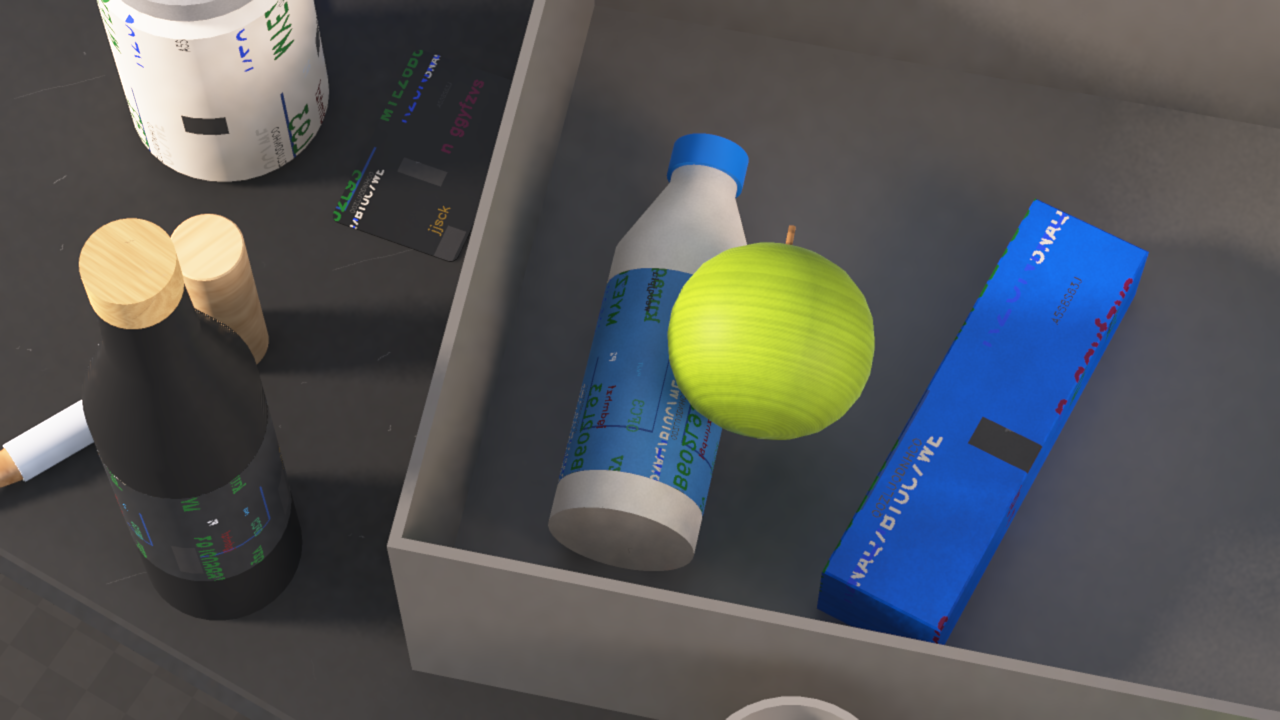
i need the depth for the bottle near [631, 384]
(in meters) No need to be exact. Digits only.

1.10

Depth reading at the cylinder near [221, 277] in meters? No need to be exact. Digits only.

1.09

Quick one: depth of the card near [428, 157] in meters? No need to be exact. Digits only.

1.21

I'm checking: the point at [1168, 262] further than 0.7 m from the camera?

Yes.

Camera-to-point at [486, 522] range in meters? No need to be exact. Digits only.

1.13

Along the viewing direction, how far away is the point at [756, 355] in meters? No need to be exact. Digits only.

1.04

Range to the point at [548, 205] in meters? No need to be exact. Digits only.

1.19

